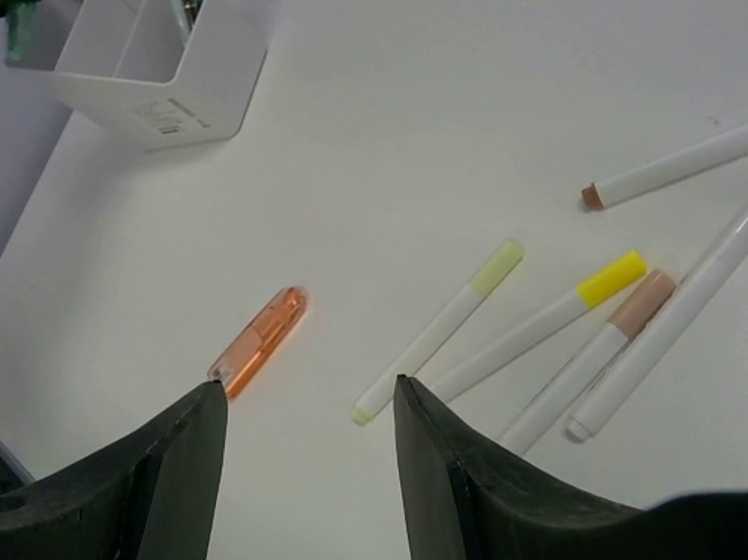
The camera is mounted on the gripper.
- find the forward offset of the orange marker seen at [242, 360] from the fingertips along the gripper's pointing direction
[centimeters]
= 13.7
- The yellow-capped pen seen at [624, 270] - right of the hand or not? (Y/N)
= Y.
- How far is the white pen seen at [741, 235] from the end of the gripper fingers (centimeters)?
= 20.0
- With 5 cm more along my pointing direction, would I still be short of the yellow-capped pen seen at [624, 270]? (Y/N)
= Y.
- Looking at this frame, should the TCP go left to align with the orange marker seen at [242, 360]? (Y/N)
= Y.
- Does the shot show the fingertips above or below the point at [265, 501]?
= Above.
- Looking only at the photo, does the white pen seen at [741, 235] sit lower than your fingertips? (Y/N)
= N.
